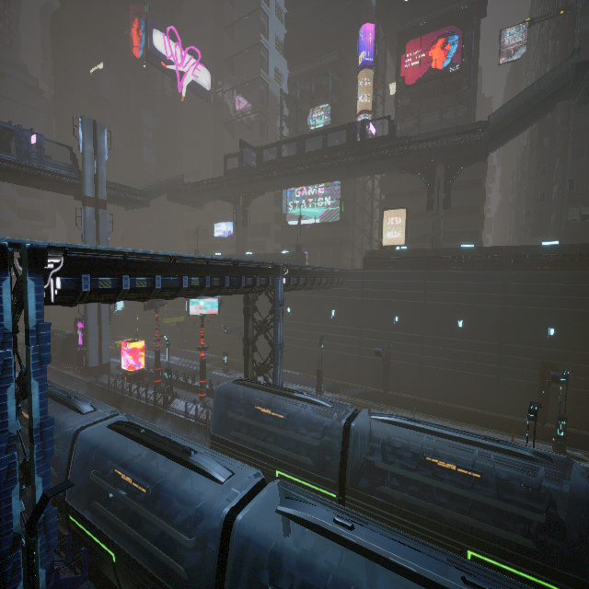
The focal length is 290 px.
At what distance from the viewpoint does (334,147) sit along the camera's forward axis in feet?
104

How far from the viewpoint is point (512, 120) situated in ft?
79.8

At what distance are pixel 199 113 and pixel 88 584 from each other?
235ft

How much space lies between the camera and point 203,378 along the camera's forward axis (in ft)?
83.9

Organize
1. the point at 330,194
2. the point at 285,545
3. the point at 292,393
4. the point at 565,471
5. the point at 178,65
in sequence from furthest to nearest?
the point at 178,65, the point at 330,194, the point at 565,471, the point at 292,393, the point at 285,545

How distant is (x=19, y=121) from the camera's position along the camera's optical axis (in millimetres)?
75812

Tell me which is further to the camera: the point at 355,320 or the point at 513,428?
the point at 355,320

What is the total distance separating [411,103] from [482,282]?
26.9 metres

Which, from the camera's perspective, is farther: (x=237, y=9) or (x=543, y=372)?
(x=237, y=9)

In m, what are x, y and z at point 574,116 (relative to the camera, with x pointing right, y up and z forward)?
(27.52, 17.49, 28.92)

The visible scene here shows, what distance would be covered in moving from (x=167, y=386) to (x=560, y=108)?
163 ft

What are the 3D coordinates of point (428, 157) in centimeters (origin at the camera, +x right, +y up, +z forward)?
(1329, 1357, 2923)

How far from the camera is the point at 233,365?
1443 inches

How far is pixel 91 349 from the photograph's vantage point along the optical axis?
3156cm

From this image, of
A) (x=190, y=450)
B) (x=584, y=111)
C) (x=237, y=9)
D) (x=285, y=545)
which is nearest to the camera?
(x=285, y=545)

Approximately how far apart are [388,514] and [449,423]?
13.8 meters

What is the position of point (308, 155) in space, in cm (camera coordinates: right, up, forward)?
(162, 1580, 3338)

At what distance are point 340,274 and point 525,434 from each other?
1891 cm

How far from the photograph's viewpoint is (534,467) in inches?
545

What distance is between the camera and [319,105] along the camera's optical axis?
146 feet

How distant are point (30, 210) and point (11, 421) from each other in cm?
9796

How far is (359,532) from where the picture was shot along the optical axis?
6.96m
